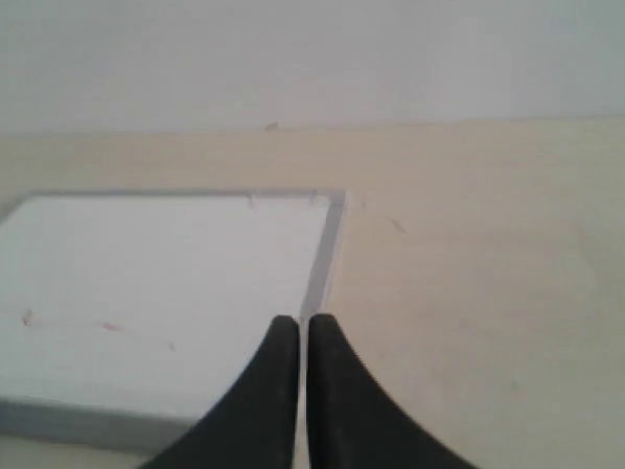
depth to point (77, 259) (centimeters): 52.0
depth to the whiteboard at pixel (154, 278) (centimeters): 48.1
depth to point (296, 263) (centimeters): 47.2
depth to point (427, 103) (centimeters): 67.2
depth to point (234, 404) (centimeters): 7.7
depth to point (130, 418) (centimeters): 34.3
